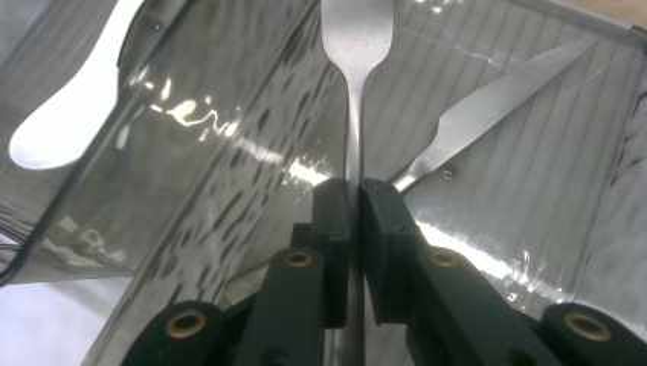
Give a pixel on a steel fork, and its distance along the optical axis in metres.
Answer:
(356,46), 0.092 metres

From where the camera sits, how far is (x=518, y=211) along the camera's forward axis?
165 mm

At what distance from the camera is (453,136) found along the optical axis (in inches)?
6.66

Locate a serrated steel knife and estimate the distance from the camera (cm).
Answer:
[502, 99], 17.6 cm

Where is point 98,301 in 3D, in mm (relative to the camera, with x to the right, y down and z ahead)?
(-112, 59, 164)

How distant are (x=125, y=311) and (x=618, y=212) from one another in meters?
0.199

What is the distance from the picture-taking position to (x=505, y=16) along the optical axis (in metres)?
0.194

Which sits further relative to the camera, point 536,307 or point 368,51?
point 536,307

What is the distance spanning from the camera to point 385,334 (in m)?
0.154

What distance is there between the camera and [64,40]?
7.92 inches

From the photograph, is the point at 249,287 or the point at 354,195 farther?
the point at 249,287

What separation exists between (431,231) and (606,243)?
0.076 meters

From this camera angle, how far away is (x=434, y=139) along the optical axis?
6.71 inches

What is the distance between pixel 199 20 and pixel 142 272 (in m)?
0.088

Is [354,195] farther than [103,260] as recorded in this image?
No

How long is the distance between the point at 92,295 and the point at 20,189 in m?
0.073

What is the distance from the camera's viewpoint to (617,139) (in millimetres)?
173

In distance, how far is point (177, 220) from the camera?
96 millimetres

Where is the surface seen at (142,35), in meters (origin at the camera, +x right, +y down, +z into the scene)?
(-0.108, -0.088, 0.196)
